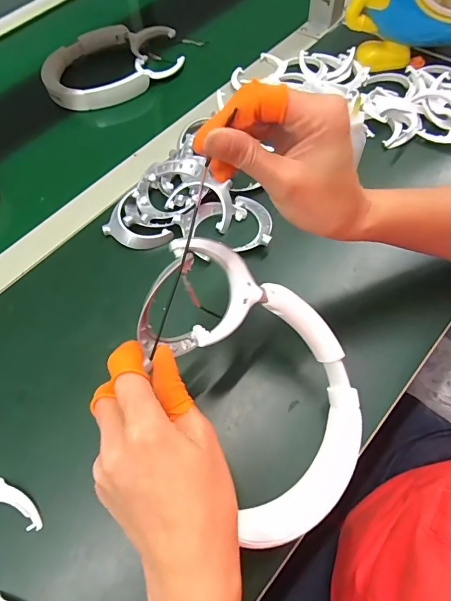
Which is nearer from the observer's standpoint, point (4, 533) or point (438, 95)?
point (4, 533)

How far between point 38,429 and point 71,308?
11.5 cm

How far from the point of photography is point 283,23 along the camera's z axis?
63.0 cm

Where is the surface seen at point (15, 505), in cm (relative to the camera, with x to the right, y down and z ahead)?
(-15.9, 15.4, 28.6)

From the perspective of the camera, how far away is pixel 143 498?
0.187 m

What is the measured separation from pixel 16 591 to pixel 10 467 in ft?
0.278

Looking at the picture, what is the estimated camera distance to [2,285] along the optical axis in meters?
0.387

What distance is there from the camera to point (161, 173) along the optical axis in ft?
1.399

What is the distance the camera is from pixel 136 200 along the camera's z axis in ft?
1.379

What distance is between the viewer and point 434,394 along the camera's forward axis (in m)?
0.897

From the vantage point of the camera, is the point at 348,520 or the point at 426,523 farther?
the point at 348,520

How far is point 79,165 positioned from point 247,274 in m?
0.424

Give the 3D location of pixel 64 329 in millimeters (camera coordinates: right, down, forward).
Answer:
(-156, 28, 367)

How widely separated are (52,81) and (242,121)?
1.463 ft

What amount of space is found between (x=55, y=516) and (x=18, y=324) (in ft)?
0.583

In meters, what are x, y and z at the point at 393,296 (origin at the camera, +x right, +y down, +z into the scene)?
(0.165, -0.004, 0.388)

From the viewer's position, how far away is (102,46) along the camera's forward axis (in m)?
0.581

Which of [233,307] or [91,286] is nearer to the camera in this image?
[233,307]

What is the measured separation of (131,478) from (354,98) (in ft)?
1.540

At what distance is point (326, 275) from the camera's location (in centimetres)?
39.6

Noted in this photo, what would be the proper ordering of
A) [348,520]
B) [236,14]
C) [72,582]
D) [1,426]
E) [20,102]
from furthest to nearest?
[236,14], [20,102], [348,520], [1,426], [72,582]

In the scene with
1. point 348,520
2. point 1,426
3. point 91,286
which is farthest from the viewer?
point 348,520

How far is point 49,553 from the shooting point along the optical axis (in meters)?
0.280
